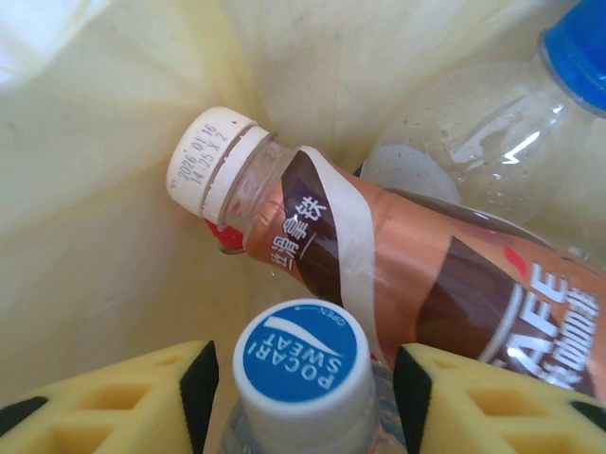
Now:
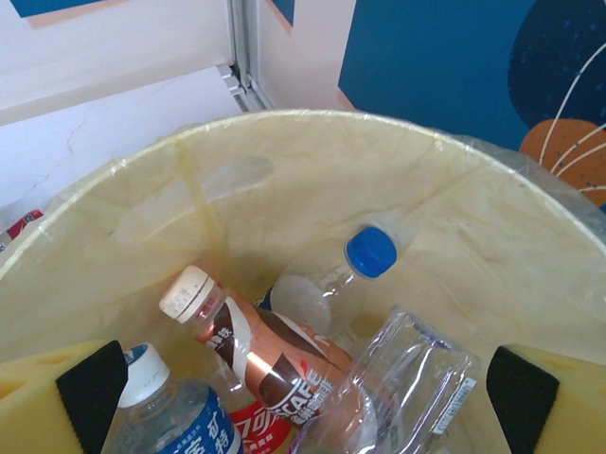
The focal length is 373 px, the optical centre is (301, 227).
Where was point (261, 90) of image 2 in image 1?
out of view
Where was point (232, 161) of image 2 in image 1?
out of view
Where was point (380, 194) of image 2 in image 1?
out of view
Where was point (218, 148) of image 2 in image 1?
out of view
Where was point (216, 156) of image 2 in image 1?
out of view
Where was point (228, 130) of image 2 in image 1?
out of view
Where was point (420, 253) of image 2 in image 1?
out of view
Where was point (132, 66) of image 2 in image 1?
out of view
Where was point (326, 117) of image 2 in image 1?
out of view
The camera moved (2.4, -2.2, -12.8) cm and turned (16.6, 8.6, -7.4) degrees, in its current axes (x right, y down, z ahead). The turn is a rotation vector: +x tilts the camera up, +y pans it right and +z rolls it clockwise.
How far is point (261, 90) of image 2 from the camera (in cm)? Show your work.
Same point in image 1: out of view, so can't triangulate
Depth by eye ≈ 62.0 cm
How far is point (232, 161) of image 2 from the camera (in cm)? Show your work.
Same point in image 1: out of view, so can't triangulate
Depth by eye ≈ 18.6 cm
